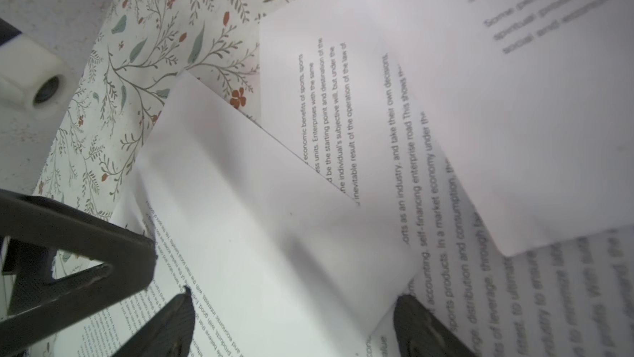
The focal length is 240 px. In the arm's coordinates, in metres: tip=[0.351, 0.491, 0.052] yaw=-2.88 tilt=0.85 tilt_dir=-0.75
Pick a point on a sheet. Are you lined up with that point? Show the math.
Sheet: pixel (542, 309)
Where the gripper would land if it went straight down: (319, 295)
Gap right in the image: about 0.079 m
Gap up in the image: about 0.004 m
Image right, in the arm's axes = (cos(yaw), sin(yaw)) = (cos(-2.88), sin(-2.88)) = (-0.966, -0.259)
Image up, in the arm's axes = (-sin(yaw), cos(yaw)) = (0.259, -0.966)
Move = gap right * image right + gap up * image up = 0.079 * (-0.966, -0.259) + 0.004 * (0.259, -0.966) = (-0.075, -0.024) m
New position = tip + move = (0.351, 0.491) + (-0.075, -0.024) = (0.276, 0.467) m
Distance to move = sqrt((-0.075)^2 + (-0.024)^2) = 0.079 m
Lined up (within 0.02 m)? 0.079 >= 0.02, so no
